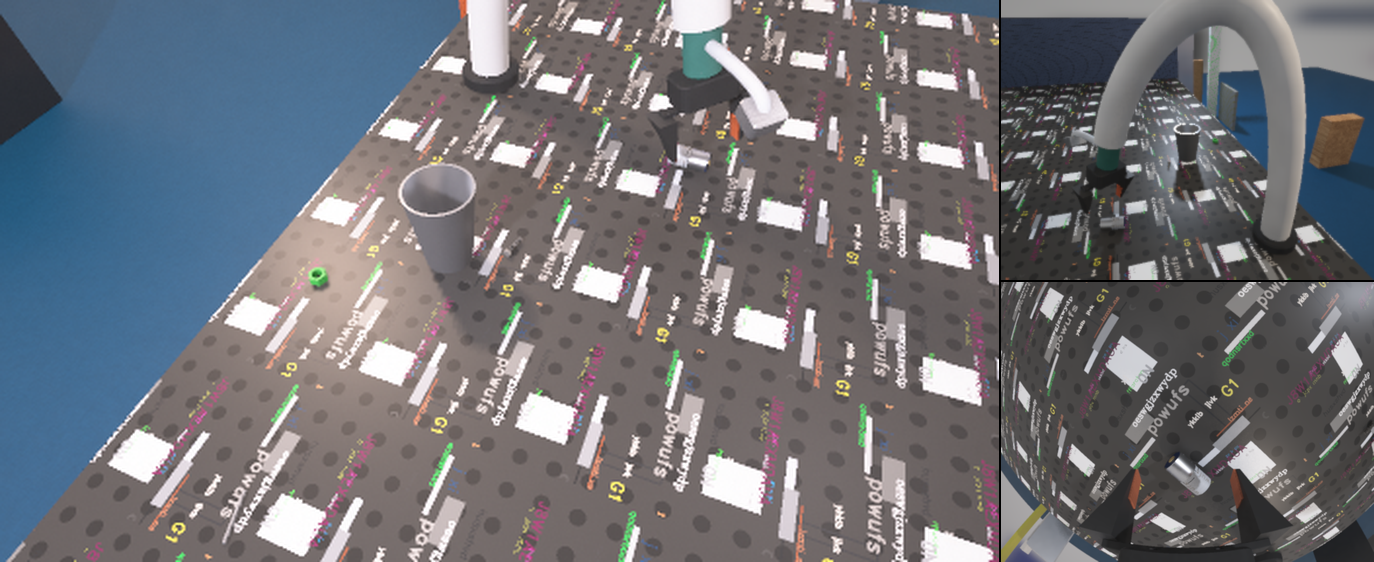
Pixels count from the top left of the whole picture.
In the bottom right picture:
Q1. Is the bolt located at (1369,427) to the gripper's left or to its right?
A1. Confirmed: right.

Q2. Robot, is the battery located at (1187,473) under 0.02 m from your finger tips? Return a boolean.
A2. False

